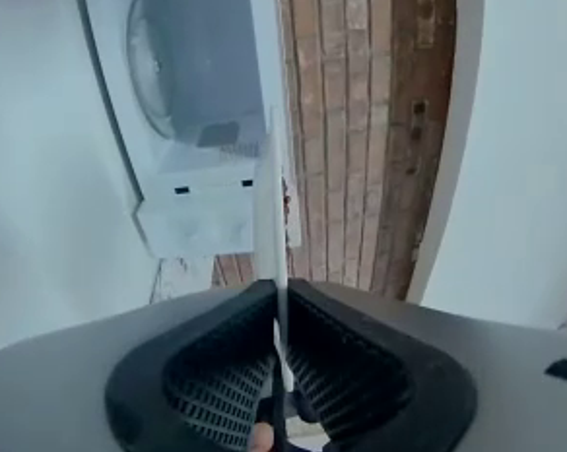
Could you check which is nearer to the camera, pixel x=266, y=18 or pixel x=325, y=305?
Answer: pixel x=325, y=305
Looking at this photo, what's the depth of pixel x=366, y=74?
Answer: roughly 23.7 inches
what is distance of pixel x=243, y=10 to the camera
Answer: roughly 17.6 inches
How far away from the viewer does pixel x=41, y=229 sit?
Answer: roughly 9.4 inches
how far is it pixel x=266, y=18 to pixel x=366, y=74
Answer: roughly 15.9 inches
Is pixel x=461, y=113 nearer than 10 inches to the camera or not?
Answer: no
